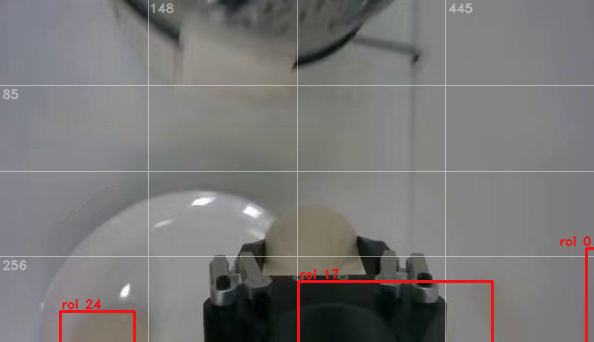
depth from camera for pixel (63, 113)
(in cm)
33.1 centimeters
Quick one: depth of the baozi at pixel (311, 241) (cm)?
22.0 centimeters
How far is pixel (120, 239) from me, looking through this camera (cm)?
33.9 centimeters
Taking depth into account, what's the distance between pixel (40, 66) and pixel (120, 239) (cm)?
20.5 centimeters
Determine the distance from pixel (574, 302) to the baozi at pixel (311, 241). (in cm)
41.3 centimeters
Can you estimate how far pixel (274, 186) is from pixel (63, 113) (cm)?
25.3 centimeters
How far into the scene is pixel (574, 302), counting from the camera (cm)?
39.9 centimeters
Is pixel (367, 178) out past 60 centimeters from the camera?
no
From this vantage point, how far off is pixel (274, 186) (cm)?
40.8 centimeters
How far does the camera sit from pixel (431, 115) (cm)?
47.9 centimeters
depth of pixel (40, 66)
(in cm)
32.6 centimeters
